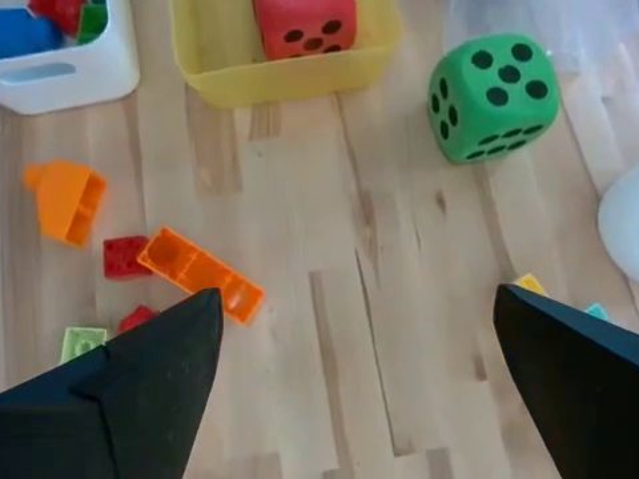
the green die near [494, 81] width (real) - 101mm
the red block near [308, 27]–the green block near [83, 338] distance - 301mm
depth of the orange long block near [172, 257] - 323mm
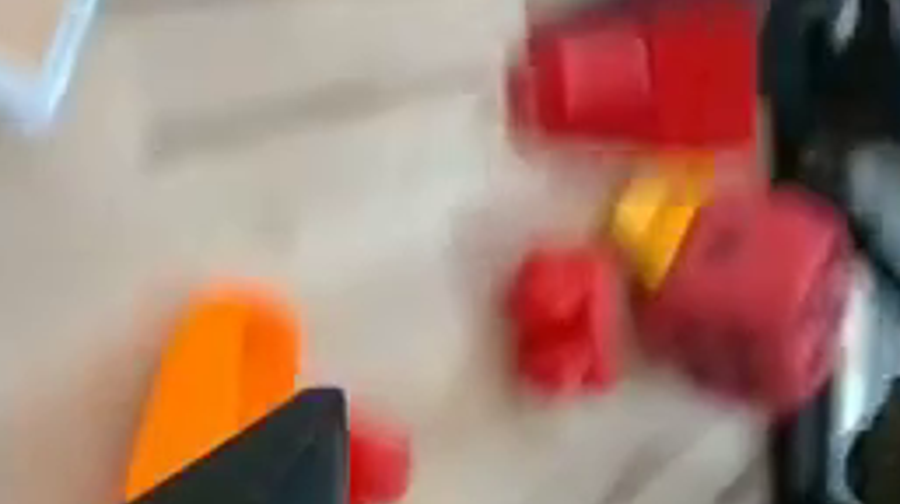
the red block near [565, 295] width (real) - 46mm
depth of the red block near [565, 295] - 458mm
